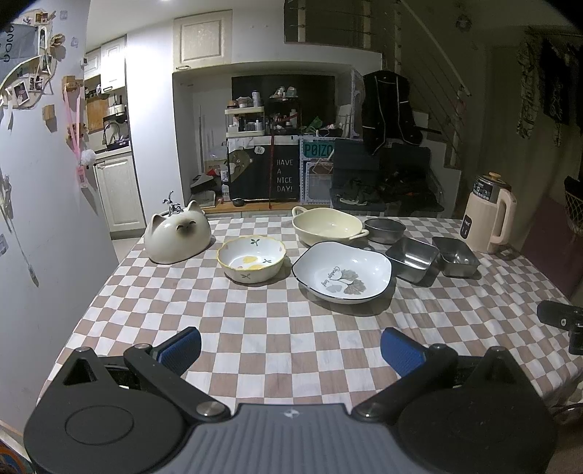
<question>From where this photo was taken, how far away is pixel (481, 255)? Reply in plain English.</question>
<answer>Approximately 0.64 m.</answer>
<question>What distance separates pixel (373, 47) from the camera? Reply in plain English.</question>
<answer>That's 1.60 m.</answer>
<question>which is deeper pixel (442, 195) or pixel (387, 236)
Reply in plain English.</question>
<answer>Pixel (442, 195) is more distant.</answer>
